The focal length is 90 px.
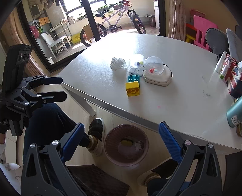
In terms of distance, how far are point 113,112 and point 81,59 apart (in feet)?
1.176

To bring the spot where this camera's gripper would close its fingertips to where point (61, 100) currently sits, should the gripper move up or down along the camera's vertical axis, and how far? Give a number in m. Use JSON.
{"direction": "up", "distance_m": 0.033}

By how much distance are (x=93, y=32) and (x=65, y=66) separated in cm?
77.5

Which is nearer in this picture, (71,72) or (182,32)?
(71,72)

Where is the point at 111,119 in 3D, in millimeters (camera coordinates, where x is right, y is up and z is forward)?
(-74, -170, 700)

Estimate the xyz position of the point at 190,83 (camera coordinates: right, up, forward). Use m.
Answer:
(0.213, 0.044, 0.223)

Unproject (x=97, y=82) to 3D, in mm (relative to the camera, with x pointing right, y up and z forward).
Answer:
(-78, 51, 295)

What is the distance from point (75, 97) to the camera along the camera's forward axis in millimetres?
517

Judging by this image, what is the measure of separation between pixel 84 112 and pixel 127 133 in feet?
1.475

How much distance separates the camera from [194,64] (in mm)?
265

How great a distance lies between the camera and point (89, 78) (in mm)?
317

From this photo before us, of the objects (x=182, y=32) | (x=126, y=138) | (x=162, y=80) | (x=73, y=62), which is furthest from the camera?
(x=182, y=32)

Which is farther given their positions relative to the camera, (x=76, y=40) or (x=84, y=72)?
(x=76, y=40)

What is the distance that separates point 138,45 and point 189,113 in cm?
37.8

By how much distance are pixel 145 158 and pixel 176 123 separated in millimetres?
465

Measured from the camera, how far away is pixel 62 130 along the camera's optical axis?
0.272 metres

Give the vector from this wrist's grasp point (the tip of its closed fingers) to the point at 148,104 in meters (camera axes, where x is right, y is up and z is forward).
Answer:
(0.064, 0.021, 0.087)

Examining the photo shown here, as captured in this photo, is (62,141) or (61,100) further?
(61,100)

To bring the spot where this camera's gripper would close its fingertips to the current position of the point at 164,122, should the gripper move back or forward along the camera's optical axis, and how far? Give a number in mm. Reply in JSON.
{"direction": "back", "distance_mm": 25}

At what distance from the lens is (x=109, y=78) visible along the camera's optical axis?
0.294 m

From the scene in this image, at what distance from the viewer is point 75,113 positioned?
0.793 metres

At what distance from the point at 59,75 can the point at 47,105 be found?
0.218 meters

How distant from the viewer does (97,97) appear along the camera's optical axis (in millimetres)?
257

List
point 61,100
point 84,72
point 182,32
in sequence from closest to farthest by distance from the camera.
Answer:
point 61,100 < point 84,72 < point 182,32

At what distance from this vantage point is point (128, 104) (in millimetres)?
226

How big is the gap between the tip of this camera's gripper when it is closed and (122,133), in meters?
0.424

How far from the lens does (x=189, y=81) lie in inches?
8.96
